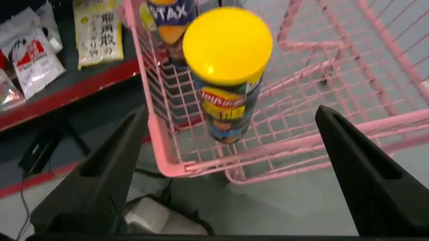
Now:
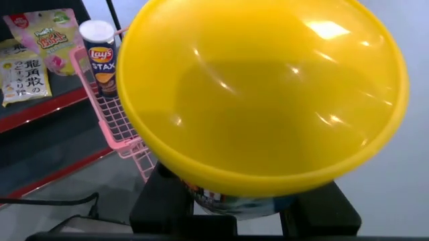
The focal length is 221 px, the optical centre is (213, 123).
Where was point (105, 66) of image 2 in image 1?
[170, 13]
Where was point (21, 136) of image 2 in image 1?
[111, 98]
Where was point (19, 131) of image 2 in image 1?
[110, 93]
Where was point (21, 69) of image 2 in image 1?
[96, 25]
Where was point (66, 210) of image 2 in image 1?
[144, 181]
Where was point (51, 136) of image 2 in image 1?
[136, 102]
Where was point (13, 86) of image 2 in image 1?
[87, 45]
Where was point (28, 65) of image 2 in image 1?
[103, 20]
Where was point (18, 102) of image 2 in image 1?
[91, 66]
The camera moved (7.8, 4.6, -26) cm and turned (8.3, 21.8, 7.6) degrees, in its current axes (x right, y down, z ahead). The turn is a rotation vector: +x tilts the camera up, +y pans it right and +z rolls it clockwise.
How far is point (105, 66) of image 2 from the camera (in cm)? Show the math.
Same point in image 1: (170, 13)
Lens distortion: small
With the camera's turn undone = (170, 13) rotated by (-8.3, -21.8, -7.6) degrees = (62, 49)
Shift in x = 62 - 105 = -43 px
Pixels from centre = 62 - 213 = -151 px
Depth = (focal length * move right - pixels from centre * move ahead) / shift = (221 * 7.8 - (-151) * (-26)) / (-43) = (1723.8 - 3926) / (-43) = -2202.2 / (-43) = 51.2 cm
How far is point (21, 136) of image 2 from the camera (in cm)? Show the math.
Same point in image 1: (111, 98)
Lens distortion: small
With the camera's turn undone = (111, 98) rotated by (-8.3, -21.8, -7.6) degrees = (-21, 153)
Shift in x = -21 - 21 = -42 px
Pixels from centre = -21 - 213 = -234 px
Depth = (focal length * move right - pixels from centre * move ahead) / shift = (221 * 7.8 - (-234) * (-26)) / (-42) = (1723.8 - 6084) / (-42) = -4360.2 / (-42) = 103.8 cm
